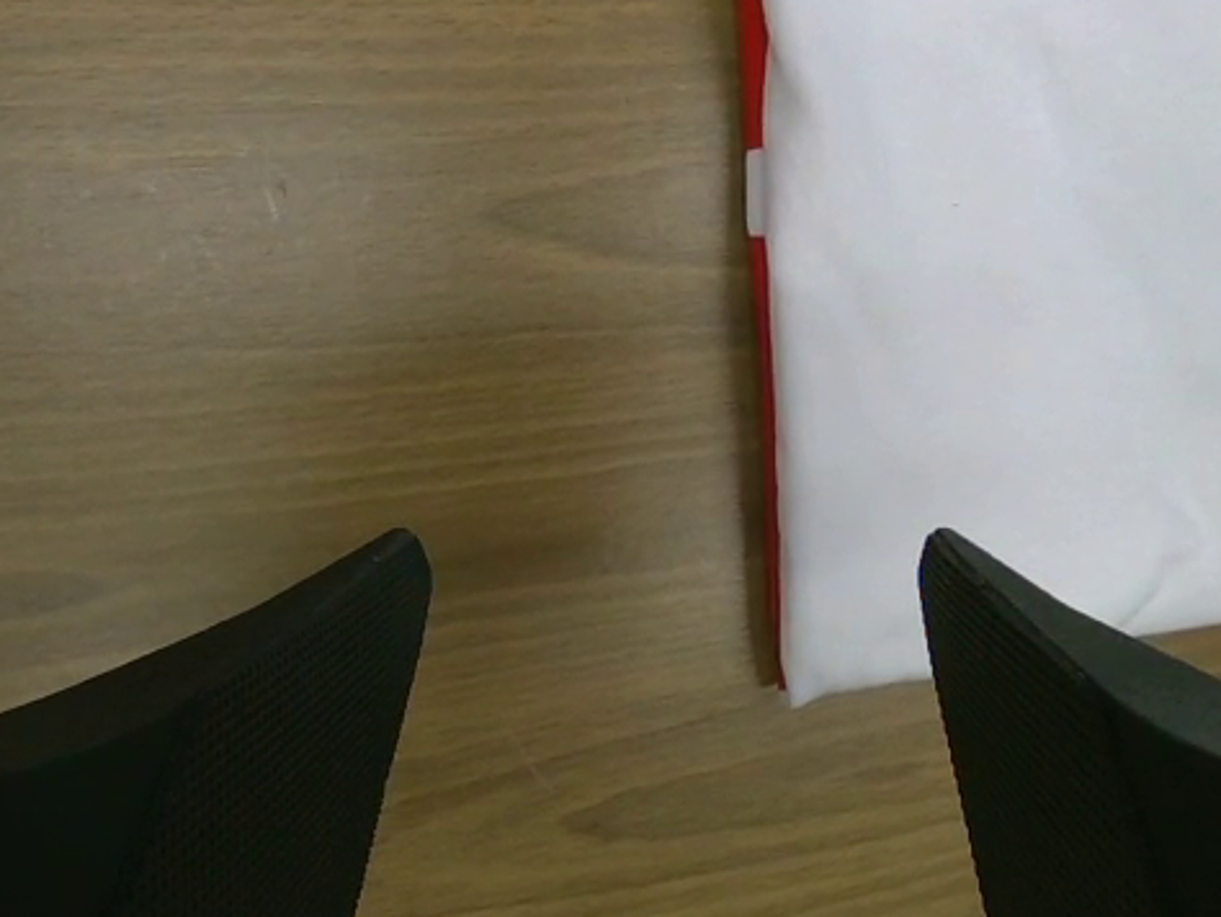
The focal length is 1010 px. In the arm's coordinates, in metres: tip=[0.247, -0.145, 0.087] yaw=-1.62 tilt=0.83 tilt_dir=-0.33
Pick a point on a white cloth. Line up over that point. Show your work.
White cloth: at (1147, 86)
Going straight down, the gripper lands at: (584, 486)
Gap right in the picture ≈ 0.130 m
Gap up in the picture ≈ 0.089 m
Picture right, in the arm's axes = (cos(yaw), sin(yaw)) = (cos(-1.62), sin(-1.62)) = (-0.049, -0.999)
Picture up, in the arm's axes = (-sin(yaw), cos(yaw)) = (0.999, -0.049)
Move = gap right × picture right + gap up × picture up = 0.130 × (-0.049, -0.999) + 0.089 × (0.999, -0.049) = (0.083, -0.134) m
Target = tip + move = (0.247, -0.145) + (0.083, -0.134) = (0.330, -0.279) m
Distance to move = √(0.083² + (-0.134)²) = 0.158 m
Lined up before the move (within 0.02 m)? 0.158 ≥ 0.02, so no
